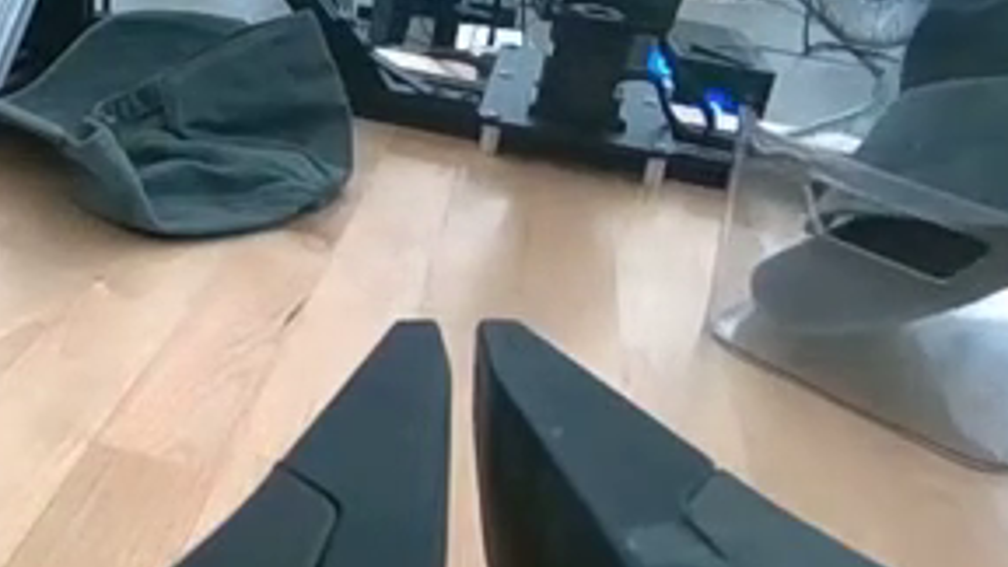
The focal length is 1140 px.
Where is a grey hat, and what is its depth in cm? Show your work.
Pixel: (187, 106)
Edge pixels: (8, 124), (351, 124)
Size in pixels = 351 - 8 = 343 px
True size ≈ 20.6 cm
Depth = focal length · true size / size in pixels = 1140 · 20.6 / 343 = 68.5 cm
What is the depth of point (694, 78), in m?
0.860
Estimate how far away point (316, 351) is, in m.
0.501
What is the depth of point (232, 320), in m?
0.518
